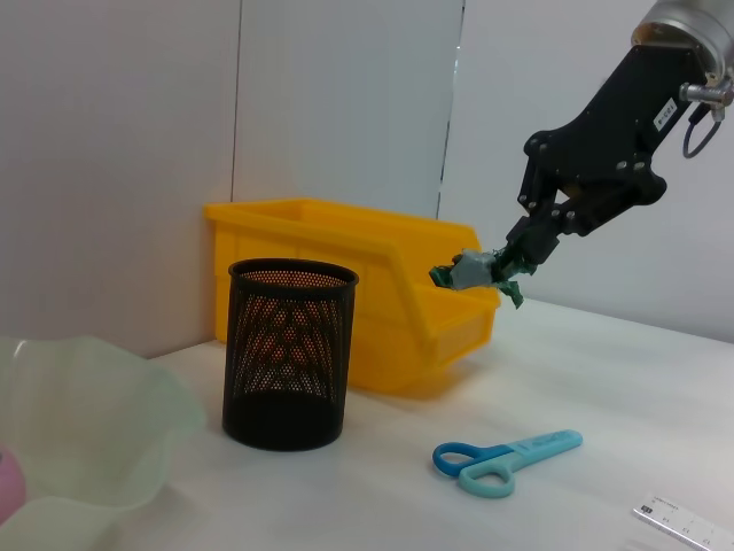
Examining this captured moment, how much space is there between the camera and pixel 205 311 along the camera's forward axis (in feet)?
2.00

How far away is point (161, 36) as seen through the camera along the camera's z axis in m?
0.51

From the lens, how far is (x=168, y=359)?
1.856 feet

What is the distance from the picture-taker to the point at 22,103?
1.425 ft

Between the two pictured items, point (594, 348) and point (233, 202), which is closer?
point (233, 202)

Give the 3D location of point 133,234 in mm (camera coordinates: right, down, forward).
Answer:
(-169, -32, 527)

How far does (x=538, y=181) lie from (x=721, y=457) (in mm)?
235

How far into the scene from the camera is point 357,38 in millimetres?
720

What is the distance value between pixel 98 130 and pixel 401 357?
265mm

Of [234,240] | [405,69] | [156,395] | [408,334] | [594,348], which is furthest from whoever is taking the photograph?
[405,69]

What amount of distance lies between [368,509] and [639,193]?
239mm

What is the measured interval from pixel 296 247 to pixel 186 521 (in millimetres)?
242

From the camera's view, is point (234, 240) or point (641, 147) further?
point (234, 240)

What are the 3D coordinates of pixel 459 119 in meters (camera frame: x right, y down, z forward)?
(0.132, -0.208, 0.924)

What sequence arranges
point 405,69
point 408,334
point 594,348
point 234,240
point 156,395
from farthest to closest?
1. point 405,69
2. point 594,348
3. point 234,240
4. point 408,334
5. point 156,395

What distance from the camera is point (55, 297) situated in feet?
1.58

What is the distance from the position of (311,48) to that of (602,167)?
345 mm

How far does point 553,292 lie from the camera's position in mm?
895

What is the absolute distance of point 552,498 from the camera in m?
0.41

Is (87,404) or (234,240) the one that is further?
(234,240)

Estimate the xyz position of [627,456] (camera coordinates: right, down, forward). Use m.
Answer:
(0.181, 0.120, 0.474)

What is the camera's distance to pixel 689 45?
403 millimetres

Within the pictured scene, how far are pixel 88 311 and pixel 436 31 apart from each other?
0.56 m
